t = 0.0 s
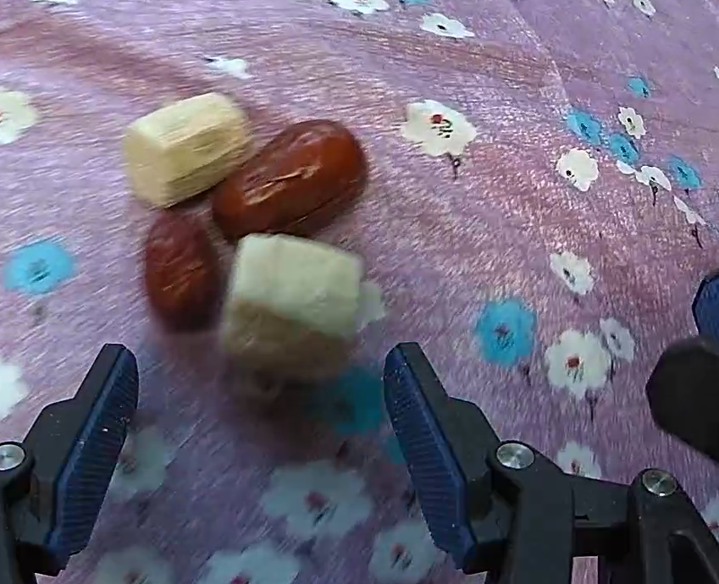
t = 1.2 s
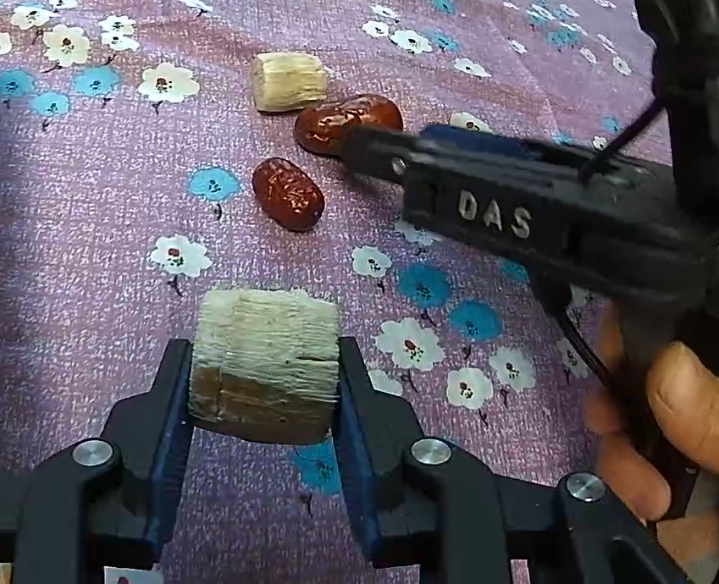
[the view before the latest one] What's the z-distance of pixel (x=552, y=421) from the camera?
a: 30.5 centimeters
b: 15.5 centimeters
b
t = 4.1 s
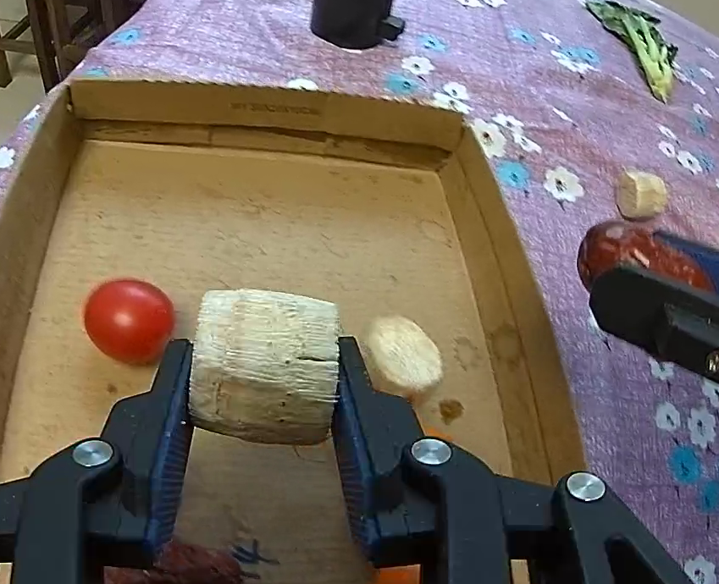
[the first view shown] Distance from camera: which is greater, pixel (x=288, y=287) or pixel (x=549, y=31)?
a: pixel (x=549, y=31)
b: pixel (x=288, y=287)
a
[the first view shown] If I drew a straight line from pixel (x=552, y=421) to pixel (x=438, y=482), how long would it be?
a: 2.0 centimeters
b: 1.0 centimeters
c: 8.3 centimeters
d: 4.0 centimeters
c
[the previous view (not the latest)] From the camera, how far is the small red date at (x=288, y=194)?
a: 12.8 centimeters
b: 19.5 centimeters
b
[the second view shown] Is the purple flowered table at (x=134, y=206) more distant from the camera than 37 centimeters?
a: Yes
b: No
b
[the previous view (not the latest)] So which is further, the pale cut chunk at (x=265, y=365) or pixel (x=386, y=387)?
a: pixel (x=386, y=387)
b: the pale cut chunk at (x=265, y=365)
a
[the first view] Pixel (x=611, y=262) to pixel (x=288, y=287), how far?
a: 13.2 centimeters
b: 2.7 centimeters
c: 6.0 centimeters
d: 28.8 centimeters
a
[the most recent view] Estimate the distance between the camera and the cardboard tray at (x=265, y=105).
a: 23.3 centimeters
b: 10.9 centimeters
a
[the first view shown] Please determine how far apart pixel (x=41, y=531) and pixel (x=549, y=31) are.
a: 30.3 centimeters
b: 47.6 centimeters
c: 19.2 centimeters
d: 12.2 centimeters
a
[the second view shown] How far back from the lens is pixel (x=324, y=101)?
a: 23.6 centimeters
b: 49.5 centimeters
a
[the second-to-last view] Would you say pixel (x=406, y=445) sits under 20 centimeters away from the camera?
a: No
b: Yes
b
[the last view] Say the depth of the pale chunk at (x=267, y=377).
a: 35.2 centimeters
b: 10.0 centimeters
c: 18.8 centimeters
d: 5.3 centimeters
b
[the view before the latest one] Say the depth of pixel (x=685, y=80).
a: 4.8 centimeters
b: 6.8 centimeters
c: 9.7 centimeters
c
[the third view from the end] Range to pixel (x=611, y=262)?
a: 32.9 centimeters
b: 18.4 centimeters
b
